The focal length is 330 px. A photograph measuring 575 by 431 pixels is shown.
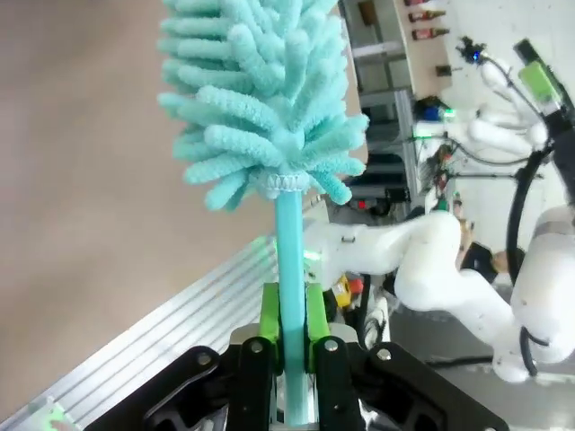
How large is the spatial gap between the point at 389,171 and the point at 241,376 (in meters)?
2.090

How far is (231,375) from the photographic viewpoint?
9.6 cm

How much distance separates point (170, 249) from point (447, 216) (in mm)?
589

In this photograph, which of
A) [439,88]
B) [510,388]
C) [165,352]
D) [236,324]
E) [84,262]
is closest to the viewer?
[84,262]

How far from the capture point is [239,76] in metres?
0.095

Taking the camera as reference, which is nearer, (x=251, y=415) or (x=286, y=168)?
(x=251, y=415)

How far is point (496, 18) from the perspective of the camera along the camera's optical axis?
2.019 meters

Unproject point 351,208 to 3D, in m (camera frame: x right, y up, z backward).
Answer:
(0.469, 0.088, -2.373)

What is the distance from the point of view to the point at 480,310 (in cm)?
60.7

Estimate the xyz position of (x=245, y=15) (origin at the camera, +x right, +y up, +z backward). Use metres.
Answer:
(-0.013, 0.063, -0.085)

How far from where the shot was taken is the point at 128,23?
1.074 feet

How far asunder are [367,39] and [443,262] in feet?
8.926

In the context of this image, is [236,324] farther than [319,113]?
Yes

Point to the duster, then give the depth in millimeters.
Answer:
(264,100), 97 millimeters

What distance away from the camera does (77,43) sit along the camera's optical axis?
28.1 centimetres

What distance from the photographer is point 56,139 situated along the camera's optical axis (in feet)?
0.930

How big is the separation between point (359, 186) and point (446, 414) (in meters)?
2.014

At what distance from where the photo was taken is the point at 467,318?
0.621 metres
